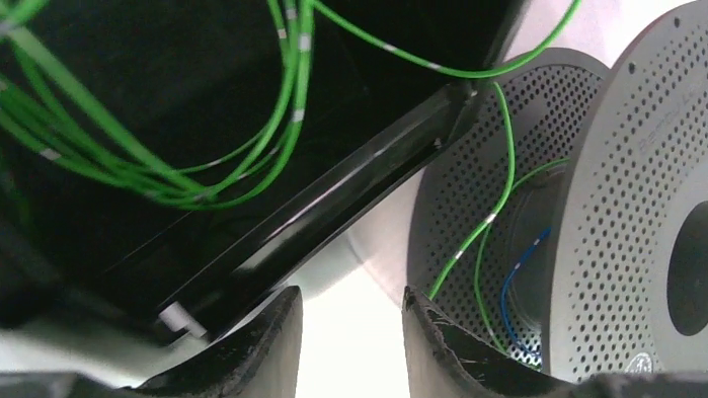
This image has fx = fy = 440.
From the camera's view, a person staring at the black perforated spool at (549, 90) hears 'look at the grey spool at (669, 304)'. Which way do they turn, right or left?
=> Right.
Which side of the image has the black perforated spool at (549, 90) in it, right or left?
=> Right.
